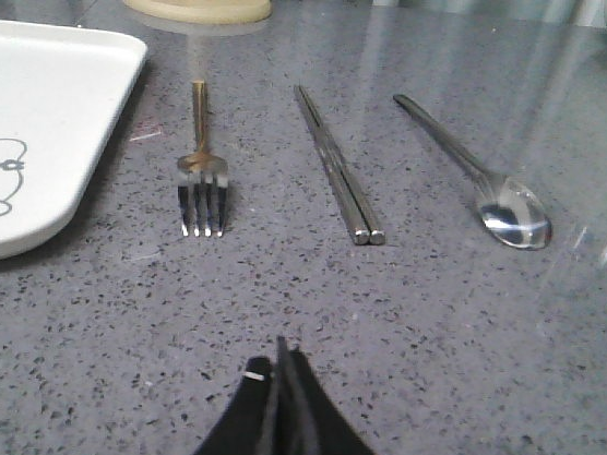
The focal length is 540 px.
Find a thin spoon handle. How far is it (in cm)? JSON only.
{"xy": [415, 109], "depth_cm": 36.6}
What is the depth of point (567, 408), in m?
0.17
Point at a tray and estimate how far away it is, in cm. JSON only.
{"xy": [24, 100], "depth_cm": 31.7}
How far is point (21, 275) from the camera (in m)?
0.20
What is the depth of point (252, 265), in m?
0.22
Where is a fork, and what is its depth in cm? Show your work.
Position in the image: (203, 169)
Edges: (180, 158), (219, 158)
Size in pixels = 219 - 180 = 39 px
Actual size ≈ 1.8 cm
Distance = focal length × actual size / size in pixels = 540 × 1.8 / 39 = 24.9 cm
